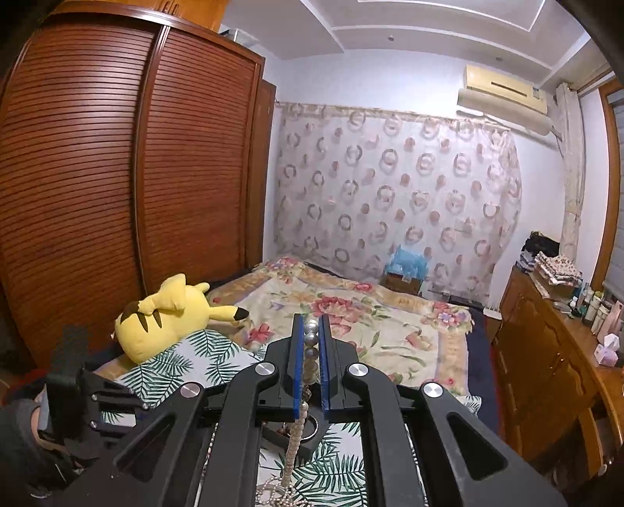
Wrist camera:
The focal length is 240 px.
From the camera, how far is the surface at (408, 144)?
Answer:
Looking through the camera, the surface at (408, 144) is about 1732 millimeters away.
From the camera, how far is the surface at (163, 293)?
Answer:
Looking through the camera, the surface at (163, 293) is about 738 millimeters away.
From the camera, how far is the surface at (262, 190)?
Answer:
Looking through the camera, the surface at (262, 190) is about 2340 millimeters away.
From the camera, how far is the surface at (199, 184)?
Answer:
Looking through the camera, the surface at (199, 184) is about 1071 millimeters away.
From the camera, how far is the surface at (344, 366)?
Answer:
Looking through the camera, the surface at (344, 366) is about 84 millimeters away.
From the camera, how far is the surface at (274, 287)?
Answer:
Looking through the camera, the surface at (274, 287) is about 1371 millimeters away.
